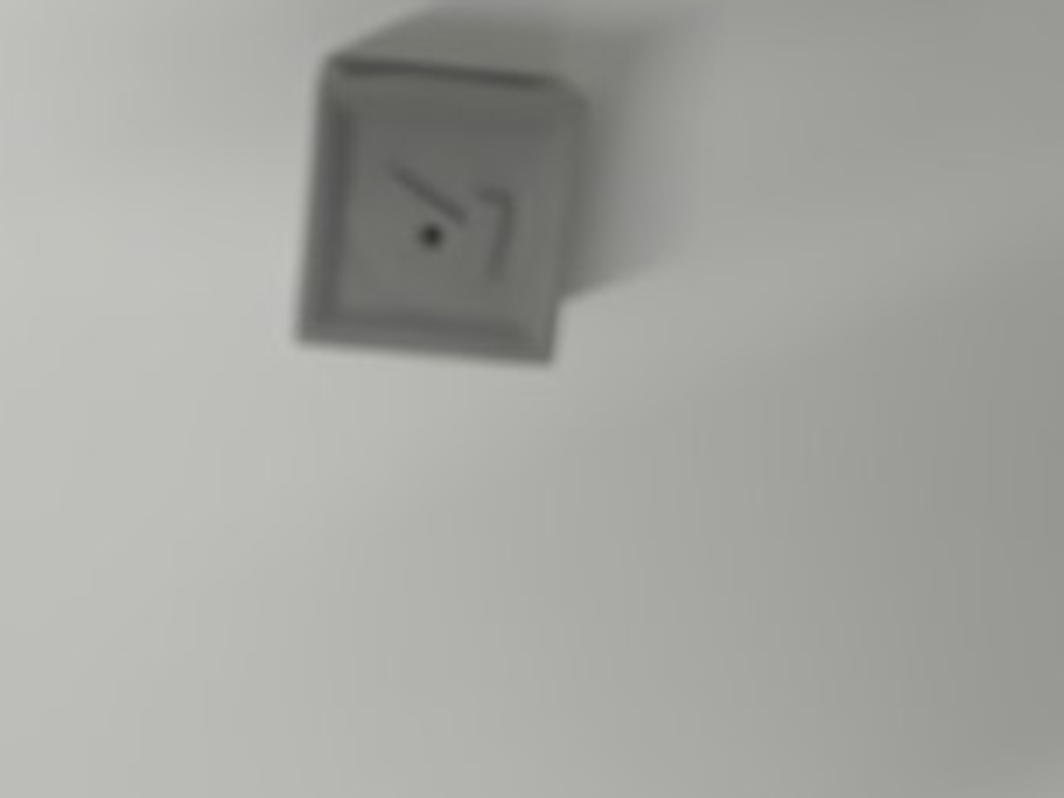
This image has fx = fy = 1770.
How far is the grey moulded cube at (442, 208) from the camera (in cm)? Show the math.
Physical size ~ 5.2 cm
Opposite edges: (314, 197), (572, 221)
Size in pixels = sqrt((572 - 314)**2 + (221 - 197)**2) = 259 px
Distance = focal length * physical size / size in pixels = 1770 * 5.2 / 259 = 35.5 cm
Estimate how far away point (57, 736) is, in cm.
44.6
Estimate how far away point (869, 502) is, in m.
0.426
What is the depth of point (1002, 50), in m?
0.395
